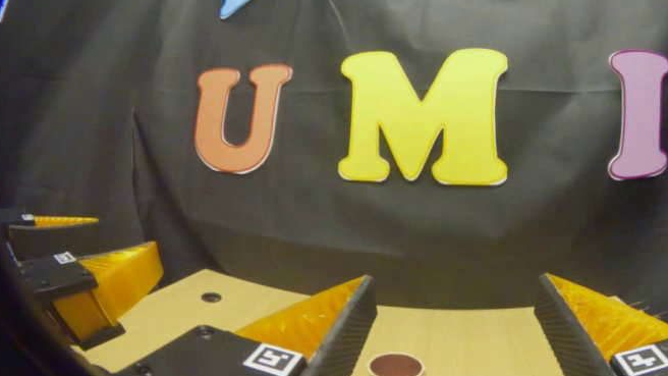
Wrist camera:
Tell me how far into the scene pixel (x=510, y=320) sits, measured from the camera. 0.577 meters
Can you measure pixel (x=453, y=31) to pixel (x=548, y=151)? 0.344 meters
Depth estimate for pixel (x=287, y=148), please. 0.739 meters
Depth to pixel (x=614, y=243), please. 0.483 meters
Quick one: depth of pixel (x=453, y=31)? 0.561 meters
